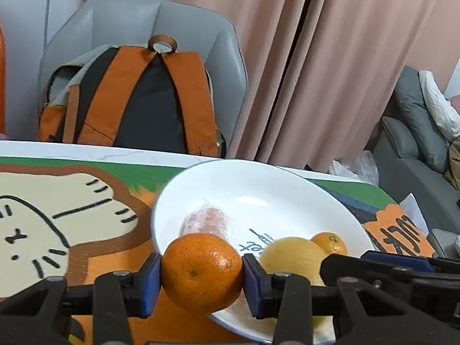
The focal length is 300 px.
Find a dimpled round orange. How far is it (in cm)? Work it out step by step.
Position in the image: (202, 270)
Edge pixels: (200, 313), (203, 233)
Size in pixels = √((203 − 200)² + (313 − 233)²) = 80 px
Real size ≈ 3.7 cm
Distance from the camera = focal length × real size / size in pixels = 300 × 3.7 / 80 = 13.9 cm
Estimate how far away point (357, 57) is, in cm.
138.8
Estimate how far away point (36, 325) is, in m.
0.061
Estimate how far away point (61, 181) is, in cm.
28.4
